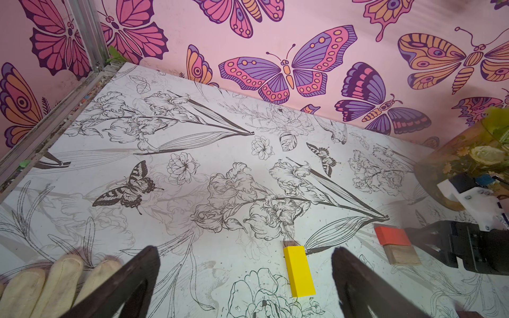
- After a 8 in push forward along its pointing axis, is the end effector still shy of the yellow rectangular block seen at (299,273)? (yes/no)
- No.
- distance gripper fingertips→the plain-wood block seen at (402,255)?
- I'd put it at 0.389 m.
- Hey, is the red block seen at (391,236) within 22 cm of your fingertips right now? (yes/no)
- No.
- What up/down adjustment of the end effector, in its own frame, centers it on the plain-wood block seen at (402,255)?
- Go 0.213 m down.
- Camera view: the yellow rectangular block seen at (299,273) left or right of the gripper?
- Hmm, right.
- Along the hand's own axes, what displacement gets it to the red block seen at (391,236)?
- The gripper should go 0.282 m right, 0.198 m down and 0.179 m forward.
